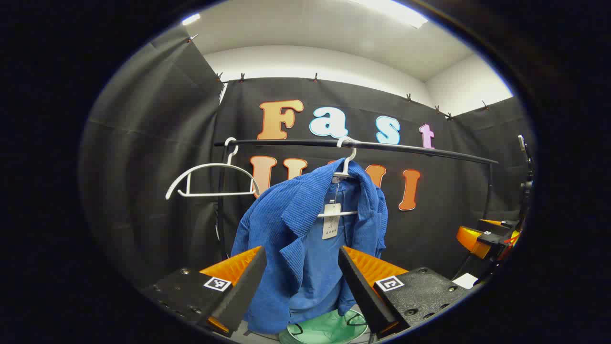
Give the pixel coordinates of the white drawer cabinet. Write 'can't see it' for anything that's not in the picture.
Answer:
can't see it
